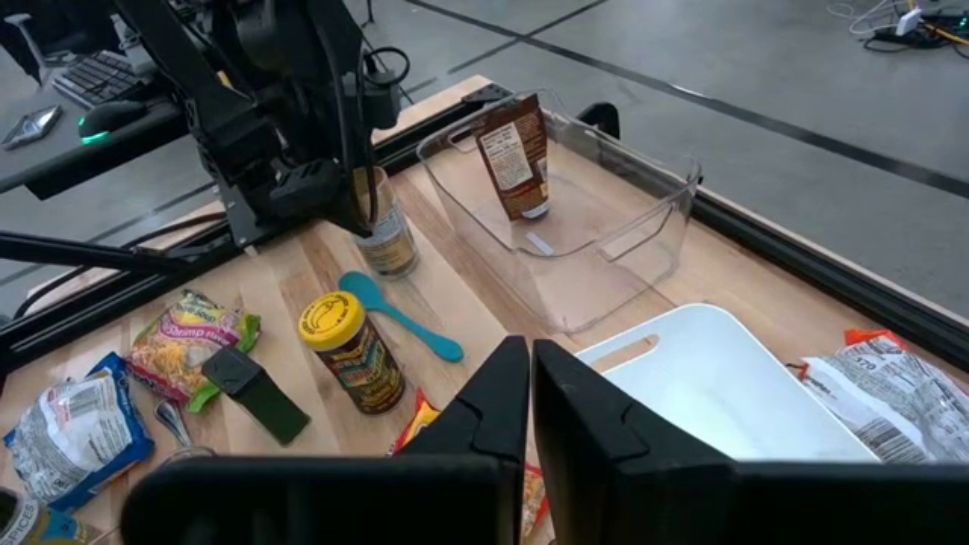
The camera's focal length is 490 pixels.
Write the position of the brown food packet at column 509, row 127 relative to the camera as x, y, z, in cm, using the axes x right, y down, z forward.
(2.6, -15.4, 51.4)
